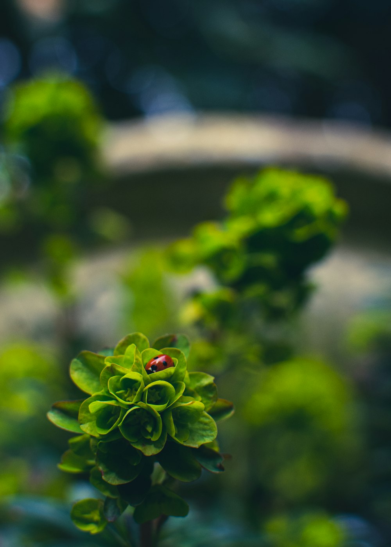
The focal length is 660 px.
Would a ruler show the rosette of green leaves at (139, 429) as wider than 3.1 inches?

No

Estimate how far from the lens the rosette of green leaves at (139, 429) is.

5.7 inches

